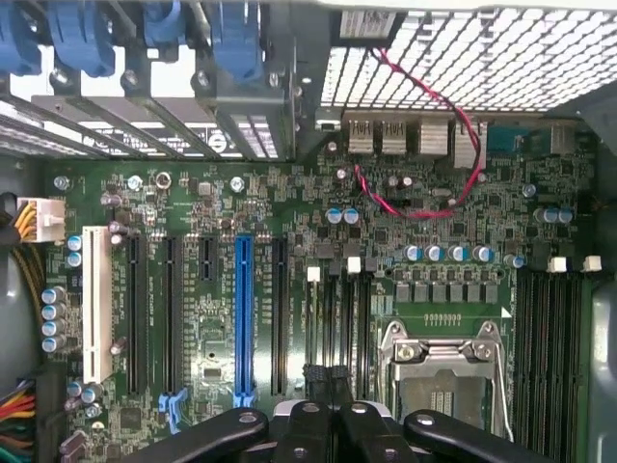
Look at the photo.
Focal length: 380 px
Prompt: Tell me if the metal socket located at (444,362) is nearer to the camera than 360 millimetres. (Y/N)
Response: Y

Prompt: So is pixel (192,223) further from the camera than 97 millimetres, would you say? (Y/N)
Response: Y

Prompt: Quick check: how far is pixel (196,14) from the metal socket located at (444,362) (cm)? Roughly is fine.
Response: about 21 centimetres

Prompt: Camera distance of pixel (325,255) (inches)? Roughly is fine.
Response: about 9 inches

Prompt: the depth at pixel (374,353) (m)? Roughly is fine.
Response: about 0.23 metres

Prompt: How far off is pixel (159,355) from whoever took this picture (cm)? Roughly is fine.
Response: about 22 centimetres

